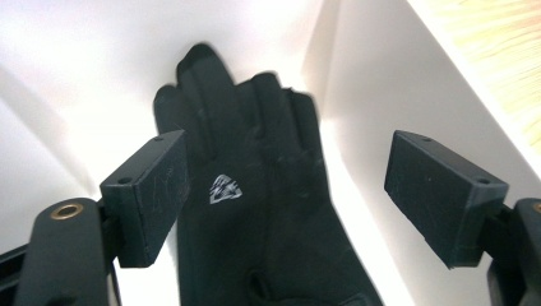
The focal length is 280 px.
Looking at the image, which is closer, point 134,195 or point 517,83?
point 134,195

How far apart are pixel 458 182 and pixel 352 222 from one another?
17.7 cm

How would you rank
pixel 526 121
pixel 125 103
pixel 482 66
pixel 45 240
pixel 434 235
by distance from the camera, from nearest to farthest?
pixel 45 240
pixel 434 235
pixel 125 103
pixel 526 121
pixel 482 66

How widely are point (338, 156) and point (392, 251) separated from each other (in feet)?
0.31

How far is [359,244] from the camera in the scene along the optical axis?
23.3 centimetres

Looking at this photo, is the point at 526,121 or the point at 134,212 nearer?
the point at 134,212

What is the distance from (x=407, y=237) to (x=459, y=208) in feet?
0.57

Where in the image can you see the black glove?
(268,216)

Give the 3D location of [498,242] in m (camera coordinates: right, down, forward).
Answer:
(0.056, 0.022, 0.068)

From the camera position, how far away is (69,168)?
0.738 feet

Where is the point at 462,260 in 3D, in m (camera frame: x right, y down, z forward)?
(0.053, 0.030, 0.075)

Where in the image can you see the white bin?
(383, 96)

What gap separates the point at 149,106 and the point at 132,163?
19.4 cm

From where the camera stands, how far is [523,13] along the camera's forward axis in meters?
0.38

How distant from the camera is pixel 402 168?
0.10 meters

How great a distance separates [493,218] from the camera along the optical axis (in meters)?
0.07

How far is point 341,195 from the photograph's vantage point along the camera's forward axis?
9.81 inches

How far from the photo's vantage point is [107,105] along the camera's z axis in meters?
0.24

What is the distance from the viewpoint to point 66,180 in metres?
0.22
